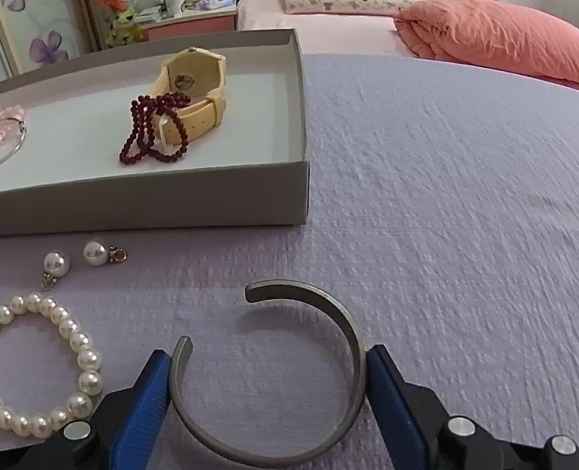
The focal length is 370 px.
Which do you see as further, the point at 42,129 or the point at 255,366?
the point at 42,129

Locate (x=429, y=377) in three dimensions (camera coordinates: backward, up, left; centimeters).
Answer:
(-11.8, -4.9, -5.0)

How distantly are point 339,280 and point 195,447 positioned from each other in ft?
0.272

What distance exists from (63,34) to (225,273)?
1964mm

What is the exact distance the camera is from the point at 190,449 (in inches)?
4.00

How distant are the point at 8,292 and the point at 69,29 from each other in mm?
1982

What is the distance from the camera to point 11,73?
107.1cm

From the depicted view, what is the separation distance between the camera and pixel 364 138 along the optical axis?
0.714ft

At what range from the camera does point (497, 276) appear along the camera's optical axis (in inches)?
5.78

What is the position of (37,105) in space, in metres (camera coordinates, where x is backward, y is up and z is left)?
(-0.283, 0.130, 0.237)

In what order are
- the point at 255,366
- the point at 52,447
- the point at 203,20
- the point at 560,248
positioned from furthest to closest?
the point at 203,20 > the point at 560,248 > the point at 255,366 > the point at 52,447

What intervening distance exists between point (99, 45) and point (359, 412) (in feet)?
7.645

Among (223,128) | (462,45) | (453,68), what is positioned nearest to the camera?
(223,128)

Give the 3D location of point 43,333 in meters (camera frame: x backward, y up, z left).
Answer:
(-0.128, -0.040, 0.103)

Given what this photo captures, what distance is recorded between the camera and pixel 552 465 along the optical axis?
0.174 ft

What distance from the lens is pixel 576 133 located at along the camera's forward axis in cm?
24.6

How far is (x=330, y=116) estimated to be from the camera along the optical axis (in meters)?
0.235

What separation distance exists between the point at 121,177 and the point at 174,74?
0.432ft

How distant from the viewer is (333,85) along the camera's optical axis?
10.65 inches

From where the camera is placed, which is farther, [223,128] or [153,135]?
[223,128]

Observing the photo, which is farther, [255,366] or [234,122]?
[234,122]

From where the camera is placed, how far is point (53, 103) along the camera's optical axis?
28.0cm

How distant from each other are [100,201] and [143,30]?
6.097 ft
